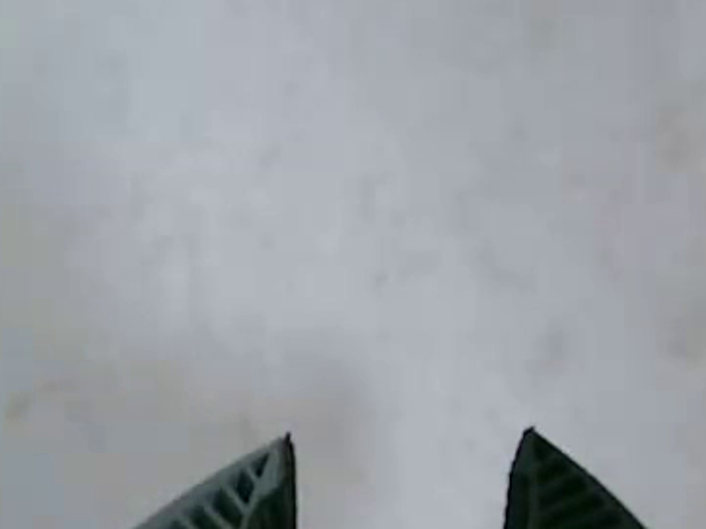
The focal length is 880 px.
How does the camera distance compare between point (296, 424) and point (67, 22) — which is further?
point (67, 22)

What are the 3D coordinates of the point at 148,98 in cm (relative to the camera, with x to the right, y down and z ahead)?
(-4.8, -3.9, 20.9)

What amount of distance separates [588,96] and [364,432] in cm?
8.6

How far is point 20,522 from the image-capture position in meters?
0.18

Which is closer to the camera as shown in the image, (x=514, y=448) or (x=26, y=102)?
(x=514, y=448)

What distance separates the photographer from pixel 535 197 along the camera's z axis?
18.5cm

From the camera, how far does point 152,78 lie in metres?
0.21

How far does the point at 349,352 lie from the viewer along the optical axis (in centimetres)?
18.2

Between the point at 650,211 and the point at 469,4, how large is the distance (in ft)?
0.20

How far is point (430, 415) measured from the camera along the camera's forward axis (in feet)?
0.57

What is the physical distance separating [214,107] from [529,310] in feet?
0.28

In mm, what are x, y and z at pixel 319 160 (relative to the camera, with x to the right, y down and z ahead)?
(-7, -23, 196)

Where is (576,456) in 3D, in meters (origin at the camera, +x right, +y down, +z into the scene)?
(0.043, 0.037, 0.168)

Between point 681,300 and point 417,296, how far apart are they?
0.171ft

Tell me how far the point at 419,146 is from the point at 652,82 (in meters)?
0.05

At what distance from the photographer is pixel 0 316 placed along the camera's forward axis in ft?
0.65

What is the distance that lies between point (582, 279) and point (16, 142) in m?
0.14

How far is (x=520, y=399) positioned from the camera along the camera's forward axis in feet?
0.57

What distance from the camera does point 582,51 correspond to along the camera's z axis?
19.4 centimetres

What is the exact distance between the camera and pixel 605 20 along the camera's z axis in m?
0.20
